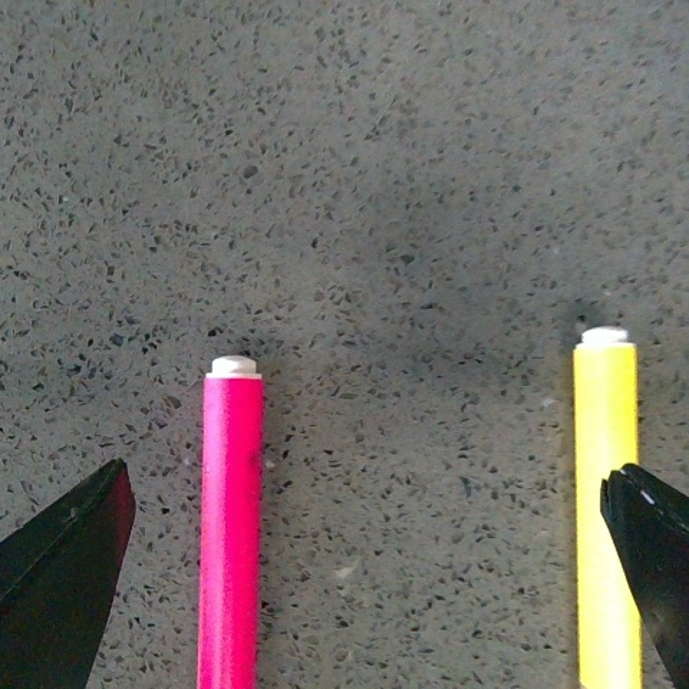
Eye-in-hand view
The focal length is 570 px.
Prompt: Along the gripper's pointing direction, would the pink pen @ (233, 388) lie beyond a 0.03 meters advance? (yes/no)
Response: yes

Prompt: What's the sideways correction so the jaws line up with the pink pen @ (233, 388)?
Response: It's 28 millimeters to the left.

